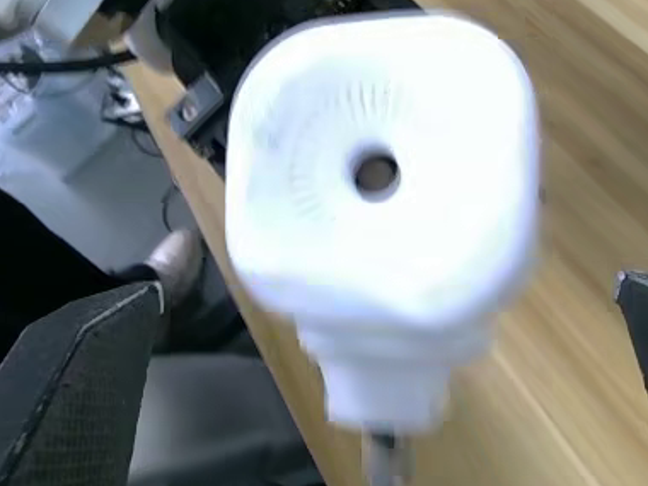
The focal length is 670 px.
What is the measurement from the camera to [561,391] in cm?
28.2

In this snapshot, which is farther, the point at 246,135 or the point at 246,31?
the point at 246,31

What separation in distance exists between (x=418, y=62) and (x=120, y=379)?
6.5cm

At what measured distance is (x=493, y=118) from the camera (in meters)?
0.101

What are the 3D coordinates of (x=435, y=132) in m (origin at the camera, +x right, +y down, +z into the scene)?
(0.018, -0.017, 0.104)

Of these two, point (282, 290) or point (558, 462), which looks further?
point (558, 462)

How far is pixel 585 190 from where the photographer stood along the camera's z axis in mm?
306

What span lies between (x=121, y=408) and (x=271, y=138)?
47 millimetres

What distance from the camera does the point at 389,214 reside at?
0.105 m

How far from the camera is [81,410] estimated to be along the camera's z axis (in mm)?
73

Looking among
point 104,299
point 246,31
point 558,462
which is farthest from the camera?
point 558,462

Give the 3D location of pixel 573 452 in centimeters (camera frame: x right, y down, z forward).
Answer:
(10.3, 8.6, 27.1)

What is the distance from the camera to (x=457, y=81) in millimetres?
103

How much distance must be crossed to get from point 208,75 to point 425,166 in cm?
8.4

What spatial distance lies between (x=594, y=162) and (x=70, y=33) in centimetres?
24.7

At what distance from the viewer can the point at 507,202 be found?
9.7cm

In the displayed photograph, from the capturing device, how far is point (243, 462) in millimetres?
458

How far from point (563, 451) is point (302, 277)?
0.214 metres

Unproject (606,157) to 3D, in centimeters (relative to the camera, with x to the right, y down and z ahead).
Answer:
(13.2, -4.0, 30.5)

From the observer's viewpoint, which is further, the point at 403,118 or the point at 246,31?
the point at 246,31

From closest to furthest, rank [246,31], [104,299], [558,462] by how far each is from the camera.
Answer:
[104,299] < [246,31] < [558,462]

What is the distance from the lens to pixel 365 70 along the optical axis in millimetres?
106

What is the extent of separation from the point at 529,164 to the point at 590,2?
284 mm
